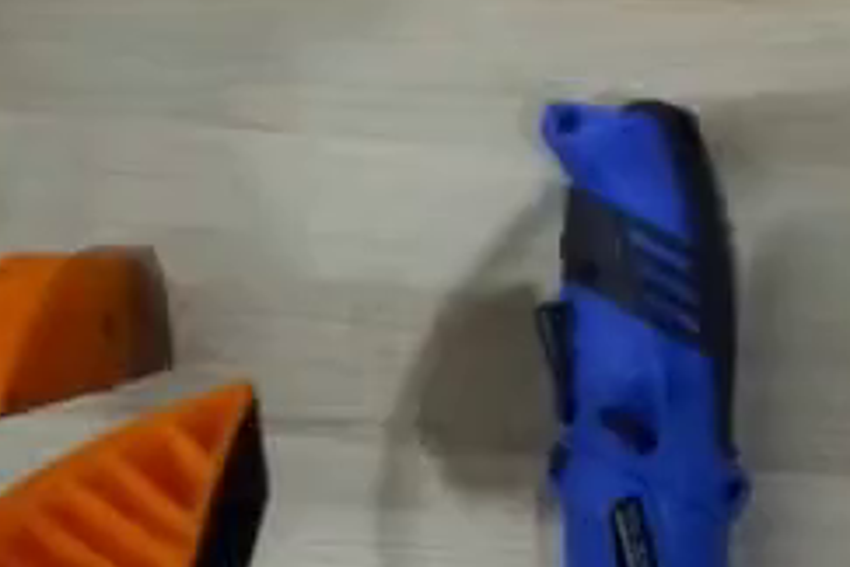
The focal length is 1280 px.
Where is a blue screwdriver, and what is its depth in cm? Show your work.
Location: (638, 323)
Edge pixels: (561, 505), (746, 493)
Size in the image = sqrt((746 - 561)**2 + (505 - 493)**2) = 185 px
Physical size ~ 5.1 cm
Depth = focal length * physical size / size in the image = 1280 * 5.1 / 185 = 35.3 cm
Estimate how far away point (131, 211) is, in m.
0.38
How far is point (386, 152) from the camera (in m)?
0.38
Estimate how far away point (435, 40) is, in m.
0.38
